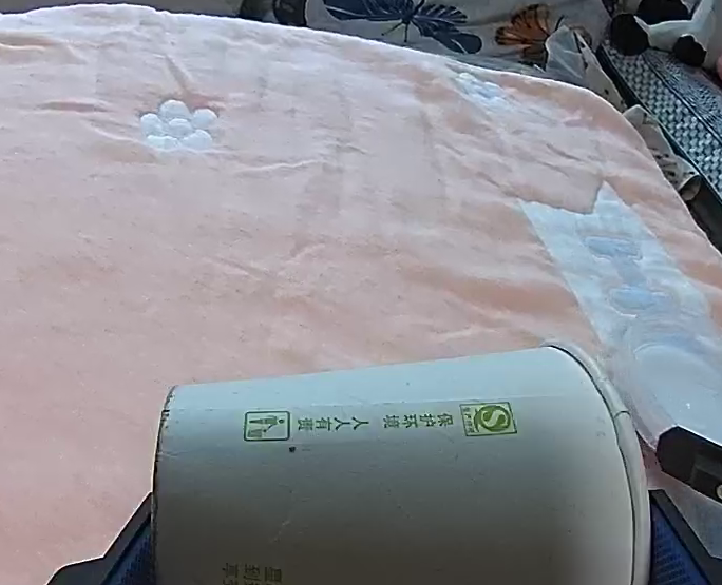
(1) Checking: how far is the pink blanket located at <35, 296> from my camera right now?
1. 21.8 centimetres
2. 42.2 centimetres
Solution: 1
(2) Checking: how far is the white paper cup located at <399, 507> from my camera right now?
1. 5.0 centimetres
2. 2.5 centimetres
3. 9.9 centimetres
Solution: 3
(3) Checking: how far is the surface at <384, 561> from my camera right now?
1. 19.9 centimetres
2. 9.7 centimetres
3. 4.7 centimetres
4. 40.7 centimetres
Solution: 2
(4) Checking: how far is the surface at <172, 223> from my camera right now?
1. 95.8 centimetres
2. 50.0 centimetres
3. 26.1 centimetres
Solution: 3
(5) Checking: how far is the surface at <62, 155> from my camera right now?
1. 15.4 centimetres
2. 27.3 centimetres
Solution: 2
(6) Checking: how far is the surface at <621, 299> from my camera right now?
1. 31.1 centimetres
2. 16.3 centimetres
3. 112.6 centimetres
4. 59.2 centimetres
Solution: 1
